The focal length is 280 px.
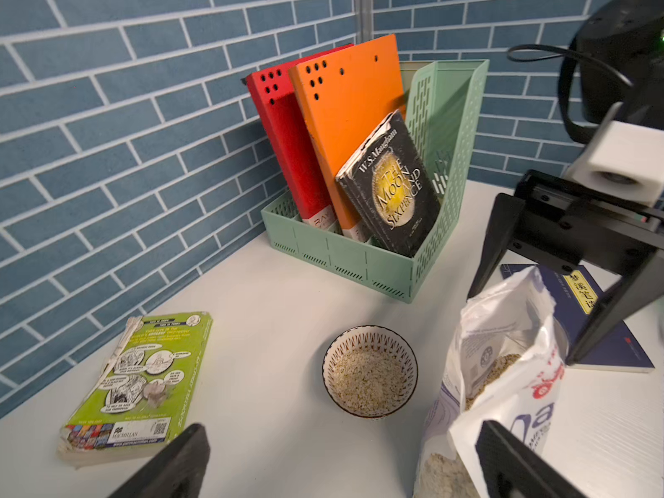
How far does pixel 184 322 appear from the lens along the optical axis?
45.0cm

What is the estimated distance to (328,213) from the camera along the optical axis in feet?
1.735

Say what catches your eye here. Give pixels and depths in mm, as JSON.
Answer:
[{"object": "breakfast bowl", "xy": [369, 335], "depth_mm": 370}]

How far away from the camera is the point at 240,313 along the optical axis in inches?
19.28

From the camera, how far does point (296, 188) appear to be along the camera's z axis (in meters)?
0.482

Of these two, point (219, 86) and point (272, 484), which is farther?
point (219, 86)

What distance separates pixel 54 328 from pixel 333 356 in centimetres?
43.5

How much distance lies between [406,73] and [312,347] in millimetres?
471

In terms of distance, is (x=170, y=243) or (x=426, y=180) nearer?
(x=426, y=180)

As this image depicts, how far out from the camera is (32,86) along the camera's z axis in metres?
0.366

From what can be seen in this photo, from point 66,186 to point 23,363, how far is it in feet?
0.836

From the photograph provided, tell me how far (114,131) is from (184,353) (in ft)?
1.048

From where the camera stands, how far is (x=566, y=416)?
1.004 feet

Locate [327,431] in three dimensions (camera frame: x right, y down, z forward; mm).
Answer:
(-5, 206, 328)

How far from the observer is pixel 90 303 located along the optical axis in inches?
18.45

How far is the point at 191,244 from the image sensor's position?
57.0cm

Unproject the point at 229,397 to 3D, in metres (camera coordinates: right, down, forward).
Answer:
(-0.138, 0.189, 0.377)

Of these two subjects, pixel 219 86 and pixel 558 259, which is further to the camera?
pixel 219 86
